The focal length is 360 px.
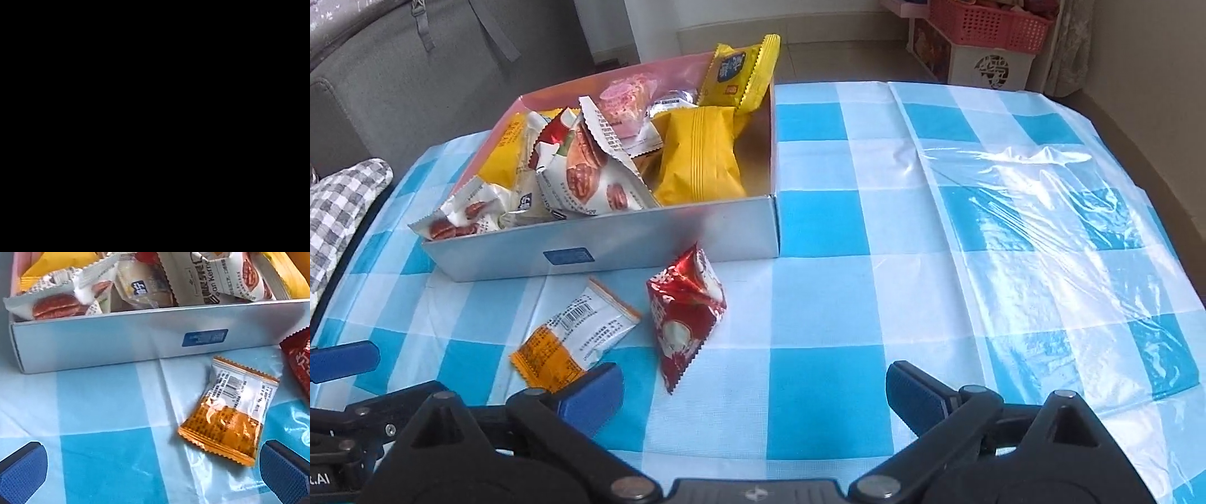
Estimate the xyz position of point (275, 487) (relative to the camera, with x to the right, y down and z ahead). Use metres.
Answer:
(0.044, 0.040, 0.123)

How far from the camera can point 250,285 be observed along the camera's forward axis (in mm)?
223

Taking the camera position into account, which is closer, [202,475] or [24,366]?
[202,475]

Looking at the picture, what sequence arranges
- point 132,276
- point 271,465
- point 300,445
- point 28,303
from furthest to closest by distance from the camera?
1. point 132,276
2. point 300,445
3. point 28,303
4. point 271,465

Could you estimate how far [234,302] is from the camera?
0.233 meters

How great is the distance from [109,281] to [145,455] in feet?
0.352

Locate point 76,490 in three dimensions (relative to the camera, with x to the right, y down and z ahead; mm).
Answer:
(-43, 62, 188)

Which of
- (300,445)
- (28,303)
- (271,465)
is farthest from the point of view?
(300,445)

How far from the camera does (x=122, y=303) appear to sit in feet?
0.773

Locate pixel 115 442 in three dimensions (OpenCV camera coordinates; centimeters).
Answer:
(-2.4, 3.8, 21.1)

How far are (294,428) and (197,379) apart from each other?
0.246ft

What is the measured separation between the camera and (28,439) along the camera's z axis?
0.664ft

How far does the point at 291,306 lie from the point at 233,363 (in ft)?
0.195

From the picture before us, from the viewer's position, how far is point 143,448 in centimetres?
21.1

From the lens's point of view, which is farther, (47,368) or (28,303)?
(47,368)

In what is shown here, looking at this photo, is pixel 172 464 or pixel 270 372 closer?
pixel 172 464

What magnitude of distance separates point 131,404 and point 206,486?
0.070 metres

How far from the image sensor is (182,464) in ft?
0.677

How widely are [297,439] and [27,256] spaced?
0.248 meters

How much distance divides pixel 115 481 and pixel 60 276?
12.4 centimetres

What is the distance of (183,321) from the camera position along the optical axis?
0.227 m

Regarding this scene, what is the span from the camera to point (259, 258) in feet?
0.756

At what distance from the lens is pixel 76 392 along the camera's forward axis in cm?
22.9
